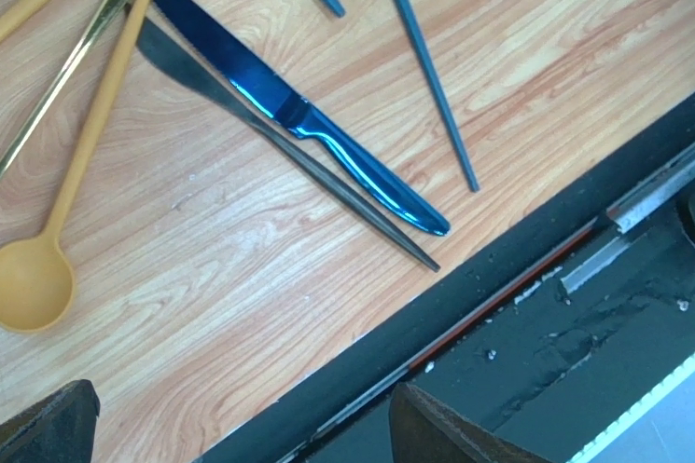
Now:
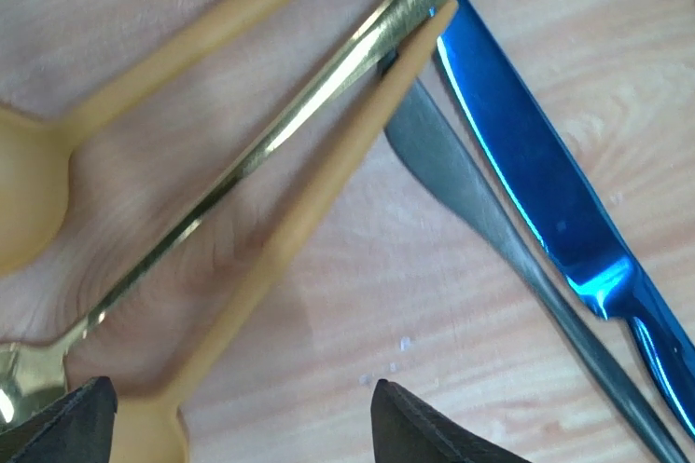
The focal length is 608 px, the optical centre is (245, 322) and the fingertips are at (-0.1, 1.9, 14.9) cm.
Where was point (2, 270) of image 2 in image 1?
out of view
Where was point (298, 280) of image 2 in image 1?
[113, 147]
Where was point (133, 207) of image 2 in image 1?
[4, 115]
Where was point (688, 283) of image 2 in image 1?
[347, 113]
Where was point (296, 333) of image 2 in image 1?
[122, 181]
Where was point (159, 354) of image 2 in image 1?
[39, 209]
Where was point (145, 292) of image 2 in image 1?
[21, 169]
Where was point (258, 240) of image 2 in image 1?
[82, 125]
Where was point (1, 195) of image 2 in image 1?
out of view
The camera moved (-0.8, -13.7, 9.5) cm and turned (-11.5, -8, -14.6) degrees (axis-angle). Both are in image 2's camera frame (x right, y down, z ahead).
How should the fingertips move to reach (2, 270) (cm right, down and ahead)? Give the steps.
Match in image 1: out of view, so can't triangulate
Estimated depth ≈ 15.6 cm
Right of the camera = (x - centre x) * depth / focal length = (2 - 245) * 15.6 / 608 = -6.2 cm
Down from the camera = (y - centre y) * depth / focal length = (270 - 322) * 15.6 / 608 = -1.3 cm
Offset = (right, down, depth) - fingertips = (-6.2, -1.3, 15.6) - (-0.1, 1.9, 14.9) = (-6.1, -3.2, 0.7) cm
Between the fingers? no
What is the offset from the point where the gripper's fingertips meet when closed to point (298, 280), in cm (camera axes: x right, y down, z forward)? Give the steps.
Match in image 1: (113, 147)
Lens distortion: small
Corrected for the turn = (113, 147) rotated by (11.5, 8, 14.6) degrees = (259, -10)
Shift in y = -10 - 280 = -290 px
Pixels from centre = -10 - 322 = -332 px
Depth = (focal length * move down - pixels from centre * move ahead) / shift = (608 * (-13.7) - (-332) * 9.5) / (-290) = (-8329.6 - (-3154)) / (-290) = -5175.6 / (-290) = 17.8 cm
Right of the camera = (x - centre x) * depth / focal length = (298 - 245) * 17.8 / 608 = 1.6 cm
Down from the camera = (y - centre y) * depth / focal length = (280 - 322) * 17.8 / 608 = -1.2 cm
Offset = (right, down, depth) - fingertips = (1.6, -1.2, 17.8) - (-0.1, 1.9, 14.9) = (1.7, -3.1, 2.9) cm
Between the fingers? no
